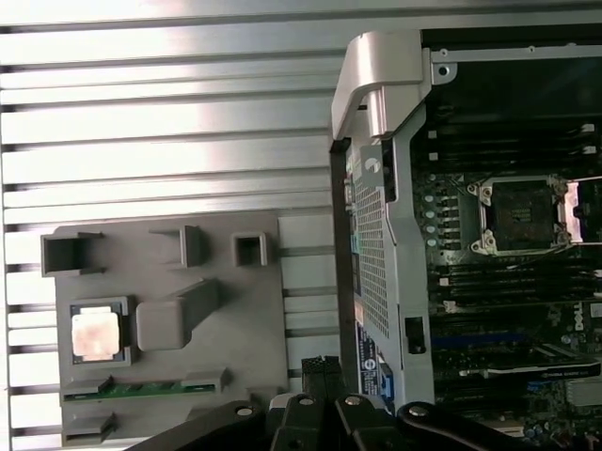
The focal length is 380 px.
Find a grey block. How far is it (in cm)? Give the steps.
Pixel: (167, 319)
Endpoints: (170, 295), (188, 342)
Size in pixels = √((188 − 170)² + (342 − 295)²) = 50 px
True size ≈ 3.0 cm
Distance from the camera = focal length × true size / size in pixels = 380 × 3.0 / 50 = 22.8 cm
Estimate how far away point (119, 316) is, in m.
0.347
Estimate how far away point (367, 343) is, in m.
0.351
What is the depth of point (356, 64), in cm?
21.1
